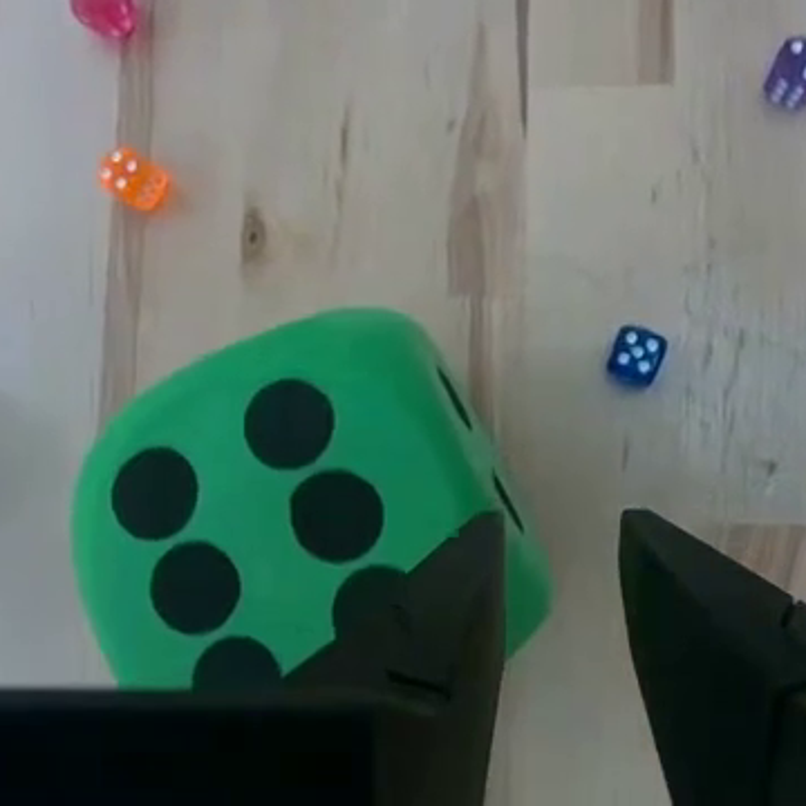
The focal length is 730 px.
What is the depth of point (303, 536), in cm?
13.1
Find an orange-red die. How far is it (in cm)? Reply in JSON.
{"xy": [133, 177], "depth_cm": 21.6}
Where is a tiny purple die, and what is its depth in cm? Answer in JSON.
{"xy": [800, 63], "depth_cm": 19.7}
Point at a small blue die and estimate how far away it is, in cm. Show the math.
Position in the image: (636, 354)
Edges: (627, 383), (645, 329)
Size in pixels = sqrt((645 - 627)^2 + (383 - 329)^2) = 57 px
Real size: about 1.5 cm
Distance from the camera = focal length * real size / size in pixels = 730 * 1.5 / 57 = 19.2 cm
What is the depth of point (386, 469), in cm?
13.0
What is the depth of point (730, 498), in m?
0.202
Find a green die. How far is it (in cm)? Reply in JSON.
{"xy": [294, 469], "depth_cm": 13.2}
